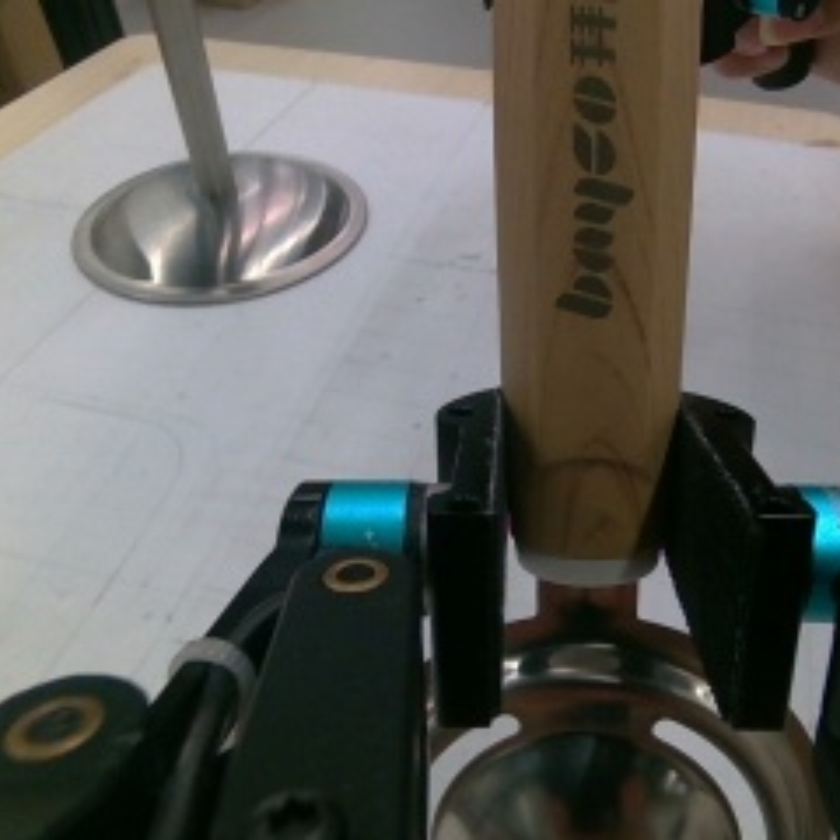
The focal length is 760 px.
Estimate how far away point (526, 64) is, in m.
0.078
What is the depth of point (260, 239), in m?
0.379
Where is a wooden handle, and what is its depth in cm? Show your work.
Location: (593, 57)
Edges: (502, 292), (684, 292)
Size in the image = 684 - 502 = 182 px
Physical size ≈ 2.0 cm
Depth = focal length · physical size / size in the image = 760 · 2.0 / 182 = 8.4 cm
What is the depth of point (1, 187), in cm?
42.3
